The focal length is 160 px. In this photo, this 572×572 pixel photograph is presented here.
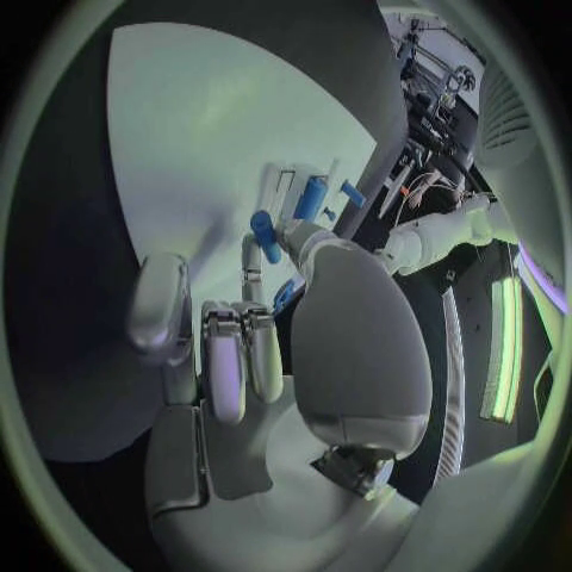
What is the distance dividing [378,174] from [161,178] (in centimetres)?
56.6

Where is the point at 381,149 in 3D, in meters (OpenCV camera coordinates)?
(0.248, -0.272, 0.298)

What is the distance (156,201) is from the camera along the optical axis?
75 mm

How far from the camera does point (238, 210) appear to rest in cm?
13.4

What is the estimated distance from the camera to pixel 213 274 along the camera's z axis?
161mm

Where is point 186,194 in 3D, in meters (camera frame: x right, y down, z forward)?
(-0.063, -0.048, 0.089)

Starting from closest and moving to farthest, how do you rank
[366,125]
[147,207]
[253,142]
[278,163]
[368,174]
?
[147,207], [253,142], [278,163], [366,125], [368,174]

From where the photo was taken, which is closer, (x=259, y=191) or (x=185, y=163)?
(x=185, y=163)

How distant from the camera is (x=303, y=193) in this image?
15.7 centimetres

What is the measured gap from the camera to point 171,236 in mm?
97

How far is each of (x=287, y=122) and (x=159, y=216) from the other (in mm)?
113

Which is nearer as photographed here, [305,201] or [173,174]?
[173,174]

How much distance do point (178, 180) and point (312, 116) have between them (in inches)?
4.94

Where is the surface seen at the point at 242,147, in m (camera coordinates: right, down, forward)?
(-0.028, -0.080, 0.097)

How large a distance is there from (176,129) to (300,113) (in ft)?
0.332

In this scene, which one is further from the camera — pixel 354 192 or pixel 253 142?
pixel 354 192

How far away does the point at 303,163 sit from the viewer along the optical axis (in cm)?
15.4

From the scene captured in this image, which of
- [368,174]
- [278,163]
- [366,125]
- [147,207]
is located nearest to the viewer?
[147,207]

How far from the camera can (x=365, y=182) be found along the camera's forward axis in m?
0.362

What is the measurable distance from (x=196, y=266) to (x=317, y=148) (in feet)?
0.532

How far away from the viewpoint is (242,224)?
5.87 inches

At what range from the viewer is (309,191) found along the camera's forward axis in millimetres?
151

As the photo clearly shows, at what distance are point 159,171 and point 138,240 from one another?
3.9 centimetres
